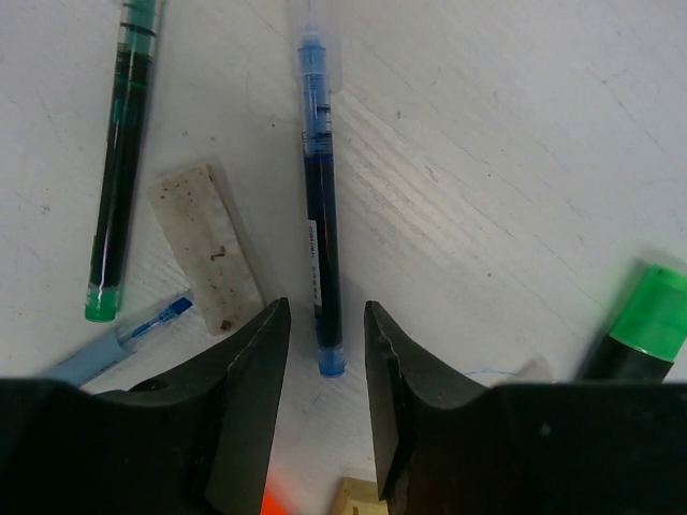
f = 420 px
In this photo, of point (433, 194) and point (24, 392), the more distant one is point (433, 194).
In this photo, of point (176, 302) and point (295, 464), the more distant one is point (295, 464).
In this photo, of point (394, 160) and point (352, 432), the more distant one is point (352, 432).
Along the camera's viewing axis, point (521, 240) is 15.6 cm out.
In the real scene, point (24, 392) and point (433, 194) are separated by 13.2 cm, point to point.
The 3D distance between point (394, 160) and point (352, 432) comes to 10.6 cm.
